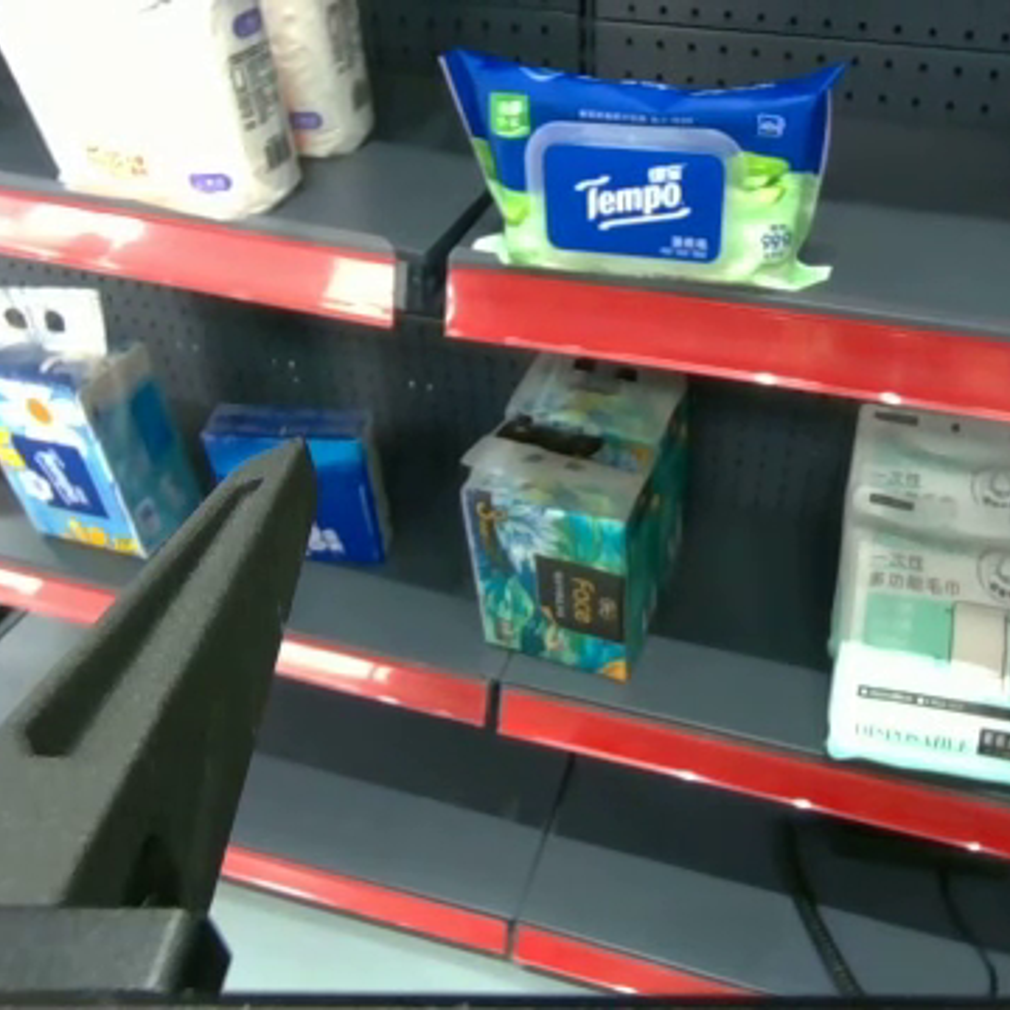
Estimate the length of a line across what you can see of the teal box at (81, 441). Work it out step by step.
Real span ≈ 15.1 cm
Edges: (8, 480), (160, 400)
Span in pixels = √((160 − 8)² + (480 − 400)²) = 172 px
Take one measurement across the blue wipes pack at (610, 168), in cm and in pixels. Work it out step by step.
Real span ≈ 17.9 cm
Edges: (482, 163), (821, 178)
Span in pixels = √((821 − 482)² + (178 − 163)²) = 339 px
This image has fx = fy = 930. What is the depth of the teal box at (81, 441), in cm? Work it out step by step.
Depth = focal length × real span ÷ span in pixels = 930 × 15.1 ÷ 172 = 81.6 cm
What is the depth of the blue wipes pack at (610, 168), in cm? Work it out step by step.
Depth = focal length × real span ÷ span in pixels = 930 × 17.9 ÷ 339 = 49.1 cm
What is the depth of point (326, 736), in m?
1.119
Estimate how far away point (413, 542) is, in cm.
89.7
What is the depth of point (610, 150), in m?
0.469
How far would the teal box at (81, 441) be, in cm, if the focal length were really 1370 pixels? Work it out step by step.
Depth = focal length × real span ÷ span in pixels = 1370 × 15.1 ÷ 172 = 120.3 cm
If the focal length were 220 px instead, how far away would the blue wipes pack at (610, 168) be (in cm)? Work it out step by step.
Depth = focal length × real span ÷ span in pixels = 220 × 17.9 ÷ 339 = 11.6 cm
